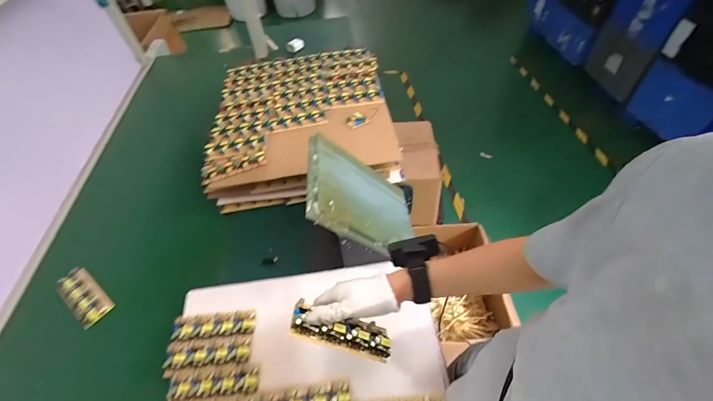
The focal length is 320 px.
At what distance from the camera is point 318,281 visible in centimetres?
58.8

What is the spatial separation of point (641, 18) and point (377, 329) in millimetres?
2169

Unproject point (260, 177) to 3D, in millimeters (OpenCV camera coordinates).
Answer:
(-206, -49, 693)

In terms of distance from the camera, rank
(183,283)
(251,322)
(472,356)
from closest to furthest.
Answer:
(472,356) → (251,322) → (183,283)

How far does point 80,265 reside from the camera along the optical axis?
68.3 centimetres

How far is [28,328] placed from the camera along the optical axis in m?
0.594

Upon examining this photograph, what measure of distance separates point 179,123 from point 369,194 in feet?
3.044

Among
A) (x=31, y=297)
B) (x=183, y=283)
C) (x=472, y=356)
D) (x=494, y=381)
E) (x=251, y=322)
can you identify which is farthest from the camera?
(x=183, y=283)

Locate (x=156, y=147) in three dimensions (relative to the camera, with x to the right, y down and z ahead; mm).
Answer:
(-693, -183, 1124)

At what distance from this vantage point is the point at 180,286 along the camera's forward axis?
0.765 m

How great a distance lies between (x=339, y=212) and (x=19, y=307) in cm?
63.0

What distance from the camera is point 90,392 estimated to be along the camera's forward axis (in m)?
0.604

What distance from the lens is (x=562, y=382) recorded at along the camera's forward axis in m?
0.224

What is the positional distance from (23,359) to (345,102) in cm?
81.3

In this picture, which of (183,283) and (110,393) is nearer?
(110,393)

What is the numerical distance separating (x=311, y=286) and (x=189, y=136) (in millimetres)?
900

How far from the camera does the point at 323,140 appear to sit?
56.8cm

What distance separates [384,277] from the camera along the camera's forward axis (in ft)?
1.396

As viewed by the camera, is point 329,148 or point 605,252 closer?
point 605,252

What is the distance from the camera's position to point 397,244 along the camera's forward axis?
454mm

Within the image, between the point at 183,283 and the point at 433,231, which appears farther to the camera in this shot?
the point at 433,231

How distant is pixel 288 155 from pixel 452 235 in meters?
0.820

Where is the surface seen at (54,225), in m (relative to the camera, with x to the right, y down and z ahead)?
(-0.645, 0.054, 0.693)
